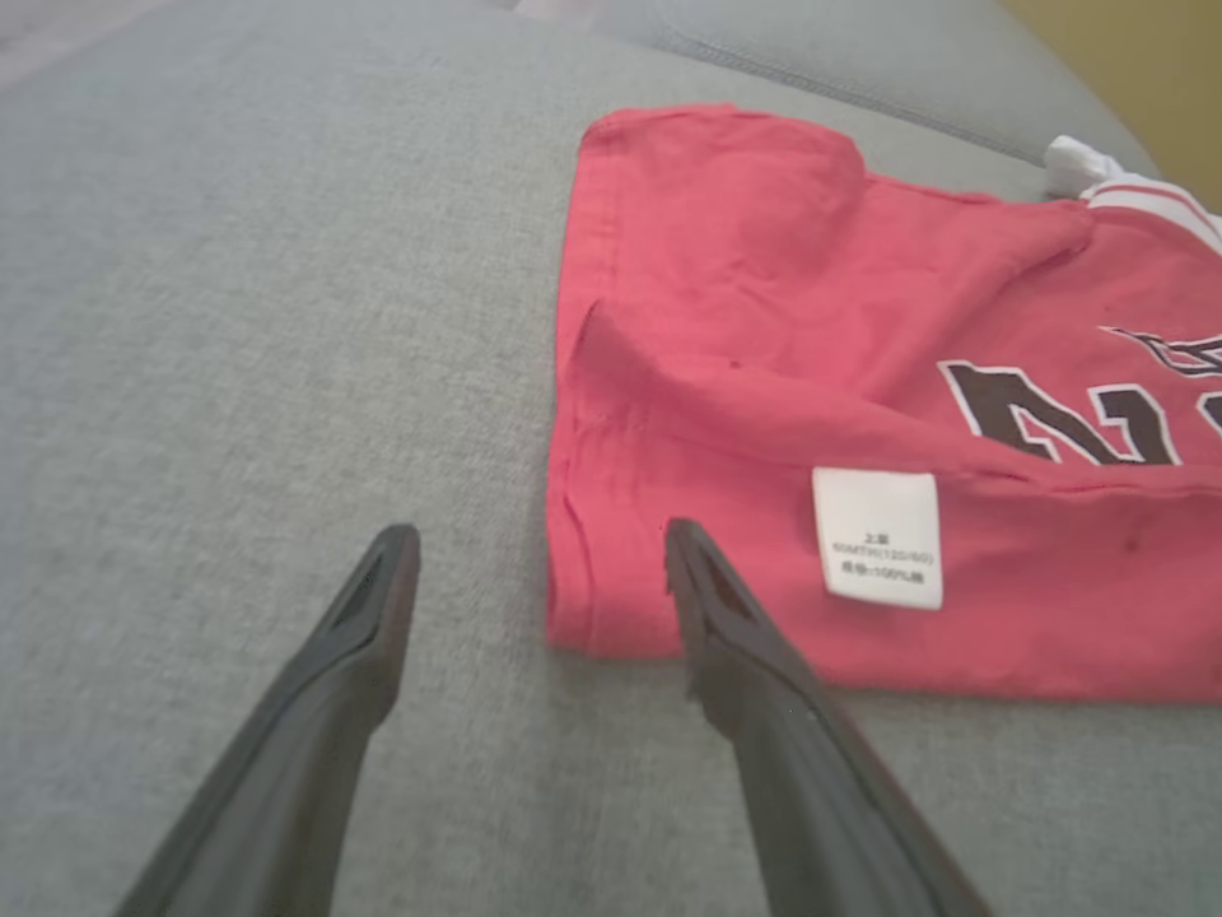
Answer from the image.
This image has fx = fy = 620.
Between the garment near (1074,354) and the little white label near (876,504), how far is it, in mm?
133mm.

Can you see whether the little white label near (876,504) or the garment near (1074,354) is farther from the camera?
The garment.

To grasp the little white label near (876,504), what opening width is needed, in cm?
2.6cm.

